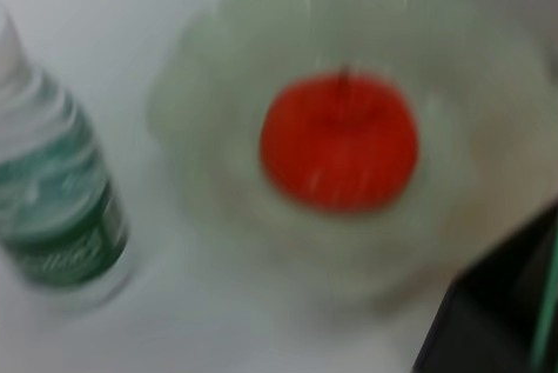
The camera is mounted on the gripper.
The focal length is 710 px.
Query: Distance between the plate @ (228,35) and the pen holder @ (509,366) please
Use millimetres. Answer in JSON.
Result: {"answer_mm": 243}
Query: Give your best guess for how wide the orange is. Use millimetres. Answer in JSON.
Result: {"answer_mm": 82}
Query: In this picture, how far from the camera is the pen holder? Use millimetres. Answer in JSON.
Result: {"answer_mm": 248}
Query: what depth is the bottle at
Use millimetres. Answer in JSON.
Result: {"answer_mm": 275}
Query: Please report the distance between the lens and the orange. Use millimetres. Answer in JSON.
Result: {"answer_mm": 357}
